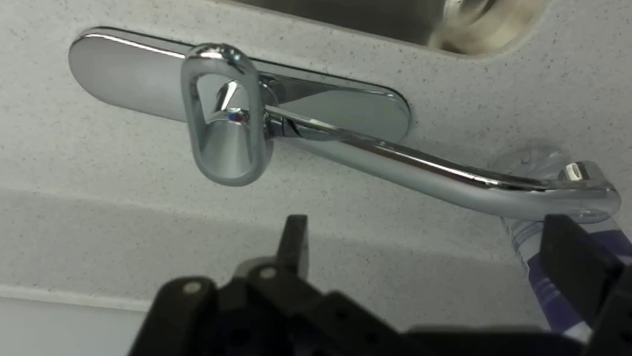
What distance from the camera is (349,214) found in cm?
41.9

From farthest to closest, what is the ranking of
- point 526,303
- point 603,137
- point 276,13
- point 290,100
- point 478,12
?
point 526,303, point 478,12, point 603,137, point 290,100, point 276,13

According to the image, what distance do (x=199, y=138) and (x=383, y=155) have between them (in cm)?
10.1

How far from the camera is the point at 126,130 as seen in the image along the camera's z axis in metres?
0.36

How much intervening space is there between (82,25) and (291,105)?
153 mm

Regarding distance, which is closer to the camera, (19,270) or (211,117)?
(211,117)

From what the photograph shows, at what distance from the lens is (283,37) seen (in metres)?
0.31

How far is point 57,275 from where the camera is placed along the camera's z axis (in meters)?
0.36

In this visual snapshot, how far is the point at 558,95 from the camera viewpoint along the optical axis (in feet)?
1.10

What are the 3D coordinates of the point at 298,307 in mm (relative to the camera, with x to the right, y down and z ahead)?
(-4, 28, 96)

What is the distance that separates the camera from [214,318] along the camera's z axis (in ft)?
0.36

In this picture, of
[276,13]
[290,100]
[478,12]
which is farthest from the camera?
[478,12]

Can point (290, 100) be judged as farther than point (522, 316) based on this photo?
No

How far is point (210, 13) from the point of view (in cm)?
30.2

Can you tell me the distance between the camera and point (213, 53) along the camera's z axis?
17.1cm

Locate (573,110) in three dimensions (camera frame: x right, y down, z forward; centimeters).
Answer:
(20.9, -5.5, 34.3)

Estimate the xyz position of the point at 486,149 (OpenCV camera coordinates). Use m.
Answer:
(0.147, -0.025, 0.369)

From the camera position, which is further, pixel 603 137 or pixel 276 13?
pixel 603 137

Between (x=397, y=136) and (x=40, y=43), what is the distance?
270 mm

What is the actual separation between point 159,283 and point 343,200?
0.17 m

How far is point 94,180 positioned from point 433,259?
0.33 metres

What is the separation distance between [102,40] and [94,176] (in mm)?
137

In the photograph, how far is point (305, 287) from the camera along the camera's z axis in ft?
0.36
